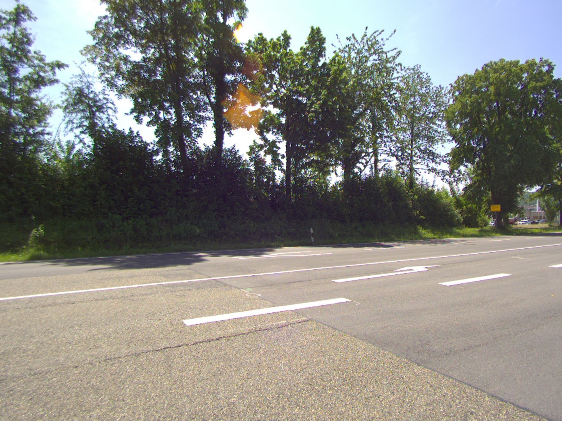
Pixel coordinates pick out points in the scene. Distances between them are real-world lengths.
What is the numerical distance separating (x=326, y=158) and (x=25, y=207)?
21.3m

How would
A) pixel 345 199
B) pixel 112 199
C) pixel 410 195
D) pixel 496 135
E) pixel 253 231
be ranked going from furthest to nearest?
pixel 496 135, pixel 410 195, pixel 345 199, pixel 253 231, pixel 112 199

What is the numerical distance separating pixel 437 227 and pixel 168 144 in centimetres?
2581

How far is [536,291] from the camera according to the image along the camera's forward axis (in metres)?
7.22

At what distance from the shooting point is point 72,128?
17088 millimetres

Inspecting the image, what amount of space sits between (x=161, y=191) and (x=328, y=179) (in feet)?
45.9

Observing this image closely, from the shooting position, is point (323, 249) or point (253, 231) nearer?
point (323, 249)

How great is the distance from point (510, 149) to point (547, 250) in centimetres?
2515

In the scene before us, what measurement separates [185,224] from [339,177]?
56.4ft

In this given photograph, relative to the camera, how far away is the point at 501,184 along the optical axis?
119 feet

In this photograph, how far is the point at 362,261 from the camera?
10766 mm

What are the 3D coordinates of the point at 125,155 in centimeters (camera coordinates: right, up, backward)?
(-841, 284, -1849)

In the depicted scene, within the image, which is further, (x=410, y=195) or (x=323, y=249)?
(x=410, y=195)

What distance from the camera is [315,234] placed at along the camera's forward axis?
2369 cm

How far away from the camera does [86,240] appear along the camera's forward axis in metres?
15.4

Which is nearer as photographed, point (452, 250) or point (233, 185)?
point (452, 250)

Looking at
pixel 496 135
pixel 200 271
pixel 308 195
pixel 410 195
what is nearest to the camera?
pixel 200 271

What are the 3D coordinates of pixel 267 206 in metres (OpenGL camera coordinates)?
(-0.93, 0.25, -23.17)

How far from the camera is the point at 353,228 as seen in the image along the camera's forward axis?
87.2 feet

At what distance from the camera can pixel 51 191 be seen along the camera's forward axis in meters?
16.2

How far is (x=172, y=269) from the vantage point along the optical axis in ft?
27.9

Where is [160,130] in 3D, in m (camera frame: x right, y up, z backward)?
(-7.47, 4.77, -21.24)

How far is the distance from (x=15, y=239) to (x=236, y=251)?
935 centimetres
